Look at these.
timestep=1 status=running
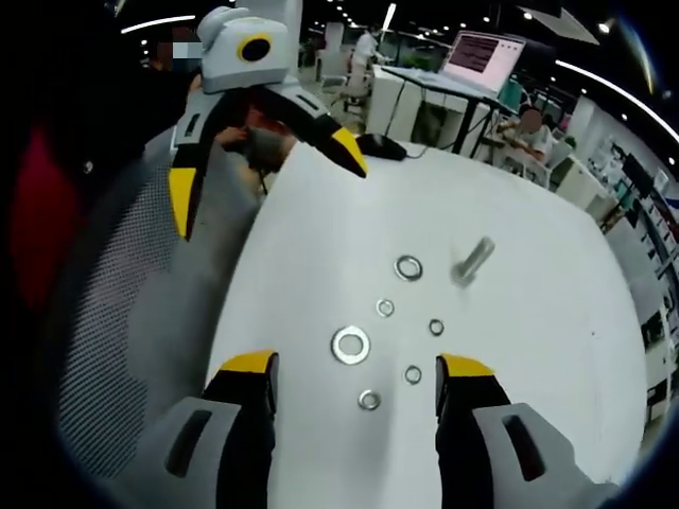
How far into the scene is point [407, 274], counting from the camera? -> 24.8 centimetres
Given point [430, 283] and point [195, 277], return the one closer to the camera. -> point [195, 277]
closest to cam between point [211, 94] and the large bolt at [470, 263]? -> point [211, 94]
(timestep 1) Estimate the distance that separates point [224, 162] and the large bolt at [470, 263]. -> 31.3 centimetres
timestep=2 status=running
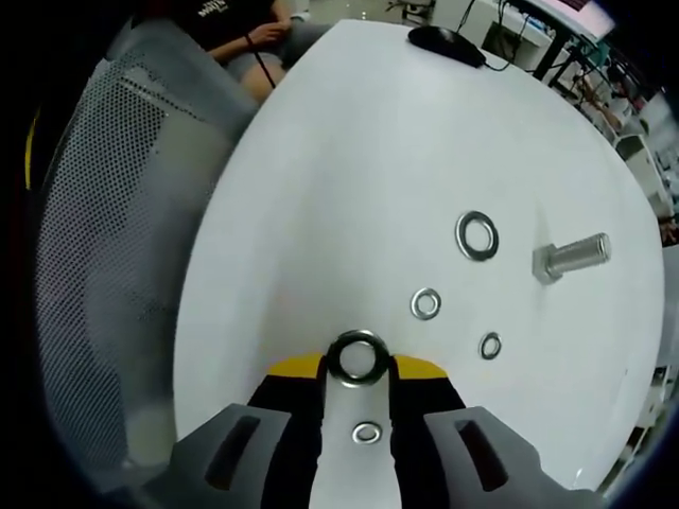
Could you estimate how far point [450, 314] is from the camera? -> 12.4 centimetres
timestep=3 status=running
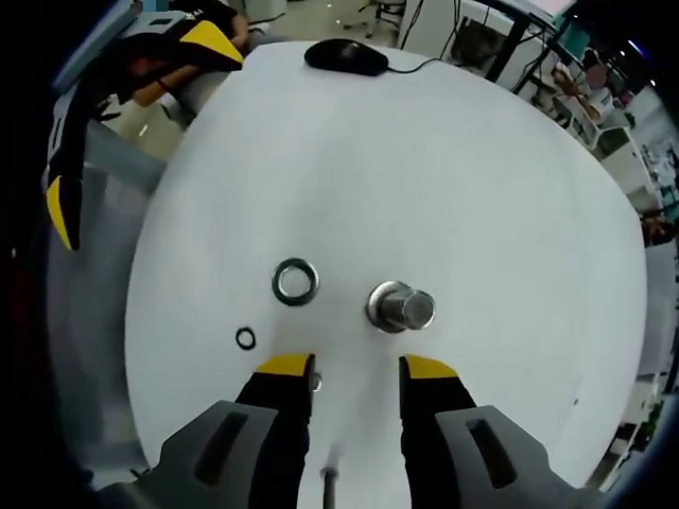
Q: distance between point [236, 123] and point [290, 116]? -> 6.2 centimetres
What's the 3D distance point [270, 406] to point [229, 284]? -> 12.0 centimetres
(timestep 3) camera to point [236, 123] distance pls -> 19.0 centimetres
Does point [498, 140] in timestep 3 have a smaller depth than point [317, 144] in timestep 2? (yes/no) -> no
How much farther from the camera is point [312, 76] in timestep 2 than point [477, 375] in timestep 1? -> 9.1 centimetres
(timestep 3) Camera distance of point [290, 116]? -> 19.1 centimetres
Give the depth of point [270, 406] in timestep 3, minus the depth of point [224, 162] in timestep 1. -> -16.5 centimetres
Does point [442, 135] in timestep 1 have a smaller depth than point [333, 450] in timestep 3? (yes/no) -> no
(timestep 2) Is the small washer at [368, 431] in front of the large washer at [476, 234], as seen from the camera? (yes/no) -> yes
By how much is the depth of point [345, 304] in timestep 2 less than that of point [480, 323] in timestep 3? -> 3.2 centimetres
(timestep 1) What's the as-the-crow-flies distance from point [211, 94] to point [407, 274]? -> 26.7 centimetres
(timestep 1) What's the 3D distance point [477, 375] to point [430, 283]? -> 17.2 centimetres
